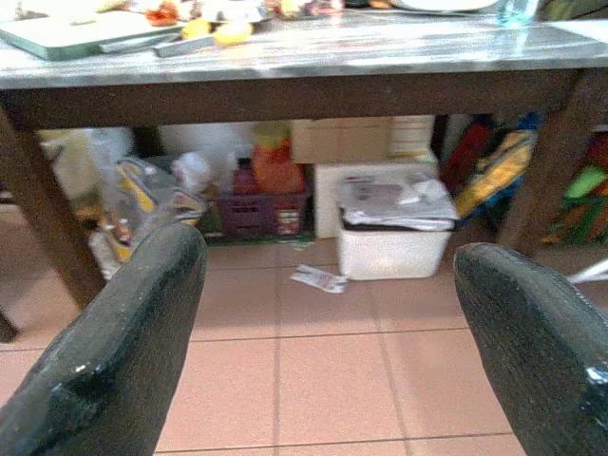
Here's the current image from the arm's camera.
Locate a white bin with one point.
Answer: (394, 245)
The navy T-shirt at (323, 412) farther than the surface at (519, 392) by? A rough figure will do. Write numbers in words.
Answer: no navy T-shirt visible
